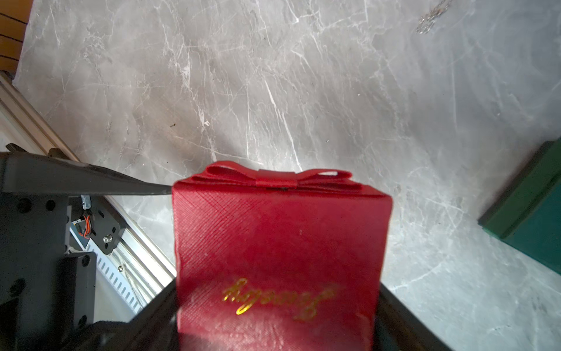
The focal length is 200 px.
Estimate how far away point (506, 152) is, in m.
0.171
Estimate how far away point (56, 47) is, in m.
0.330
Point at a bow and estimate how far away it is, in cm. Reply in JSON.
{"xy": [225, 172], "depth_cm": 7.8}
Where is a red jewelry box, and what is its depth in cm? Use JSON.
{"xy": [281, 237], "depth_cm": 7.3}
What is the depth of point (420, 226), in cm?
19.6
